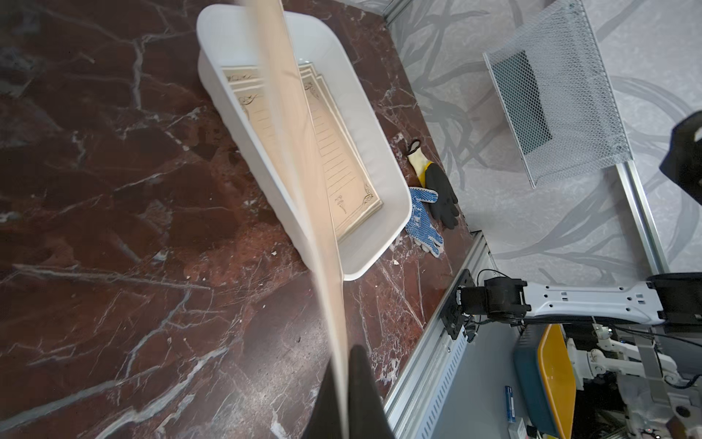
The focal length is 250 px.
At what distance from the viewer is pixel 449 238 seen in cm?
69.4

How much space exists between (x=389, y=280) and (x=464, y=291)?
258mm

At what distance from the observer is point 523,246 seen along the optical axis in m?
0.794

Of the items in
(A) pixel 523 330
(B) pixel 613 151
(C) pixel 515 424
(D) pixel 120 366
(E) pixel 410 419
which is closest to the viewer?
(D) pixel 120 366

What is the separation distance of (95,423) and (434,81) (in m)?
0.948

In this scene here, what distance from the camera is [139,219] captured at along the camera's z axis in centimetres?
24.8

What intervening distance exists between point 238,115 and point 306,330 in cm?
26.8

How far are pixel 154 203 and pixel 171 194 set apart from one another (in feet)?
0.059

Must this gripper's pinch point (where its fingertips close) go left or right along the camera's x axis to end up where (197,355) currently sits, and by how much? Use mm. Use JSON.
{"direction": "left", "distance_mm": 157}

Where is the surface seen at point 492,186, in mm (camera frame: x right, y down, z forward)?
(460, -95, 789)

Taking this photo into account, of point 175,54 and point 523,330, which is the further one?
point 523,330

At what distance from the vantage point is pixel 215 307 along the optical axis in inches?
10.79

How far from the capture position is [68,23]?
9.69 inches

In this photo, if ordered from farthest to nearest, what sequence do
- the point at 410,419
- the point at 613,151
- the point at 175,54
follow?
the point at 613,151, the point at 410,419, the point at 175,54

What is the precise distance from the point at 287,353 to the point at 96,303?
19.7cm

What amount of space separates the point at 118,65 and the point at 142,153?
0.308 feet

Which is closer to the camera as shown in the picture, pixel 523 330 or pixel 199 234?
pixel 199 234

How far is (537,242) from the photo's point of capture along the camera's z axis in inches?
30.20

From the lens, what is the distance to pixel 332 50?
0.431m

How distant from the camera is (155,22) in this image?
0.300m

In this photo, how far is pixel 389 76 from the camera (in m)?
0.674

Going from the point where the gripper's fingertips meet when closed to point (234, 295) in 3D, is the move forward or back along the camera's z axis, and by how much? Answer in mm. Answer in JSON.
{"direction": "forward", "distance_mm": 194}

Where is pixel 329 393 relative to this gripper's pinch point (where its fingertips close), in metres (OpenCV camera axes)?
(-0.006, -0.004, -0.025)

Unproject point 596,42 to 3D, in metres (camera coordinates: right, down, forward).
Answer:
(0.539, -0.359, 0.536)

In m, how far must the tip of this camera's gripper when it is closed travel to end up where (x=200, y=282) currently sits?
0.240

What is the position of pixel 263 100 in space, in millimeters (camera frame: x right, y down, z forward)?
(-130, -166, 372)

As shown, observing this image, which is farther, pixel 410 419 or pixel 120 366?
pixel 410 419
